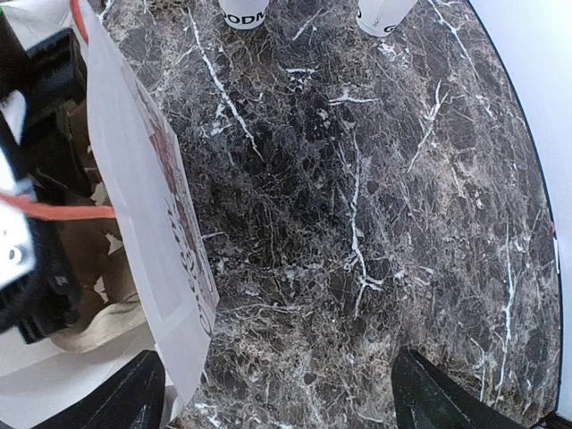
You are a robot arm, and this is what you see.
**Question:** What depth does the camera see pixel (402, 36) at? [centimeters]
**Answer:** The range from the camera to pixel (402, 36) is 40cm.

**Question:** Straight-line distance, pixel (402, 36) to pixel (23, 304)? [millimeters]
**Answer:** The actual distance between pixel (402, 36) and pixel (23, 304) is close to 527mm.

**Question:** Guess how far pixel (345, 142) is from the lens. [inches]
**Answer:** From the lens, pixel (345, 142) is about 15in away.

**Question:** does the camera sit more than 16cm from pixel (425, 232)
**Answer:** yes

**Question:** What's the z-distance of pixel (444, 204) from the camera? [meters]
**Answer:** Pixel (444, 204) is at a depth of 0.37m.

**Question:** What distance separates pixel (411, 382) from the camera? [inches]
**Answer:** From the lens, pixel (411, 382) is about 3in away.

